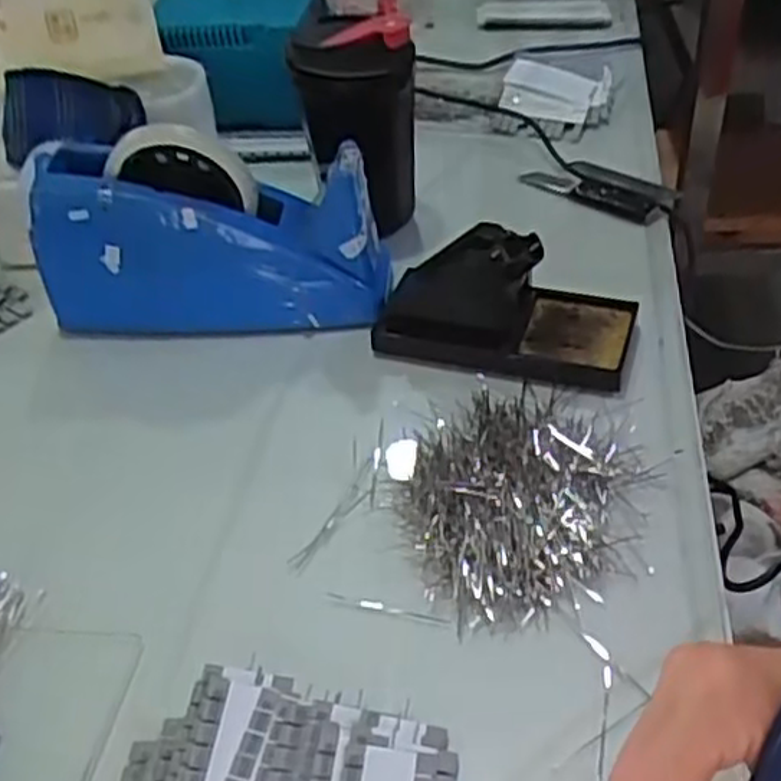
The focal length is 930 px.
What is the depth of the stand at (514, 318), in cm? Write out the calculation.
Endpoints: (391, 291), (633, 333)
True size ≈ 15.3 cm
Size in pixels = √((633 − 391)² + (333 − 291)²) = 246 px
Distance = focal length × true size / size in pixels = 930 × 15.3 / 246 = 57.8 cm
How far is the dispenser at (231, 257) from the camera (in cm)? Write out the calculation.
Endpoints: (31, 247), (387, 250)
True size ≈ 22.6 cm
Size in pixels = √((387 − 31)² + (250 − 247)²) = 356 px
Distance = focal length × true size / size in pixels = 930 × 22.6 / 356 = 59.0 cm
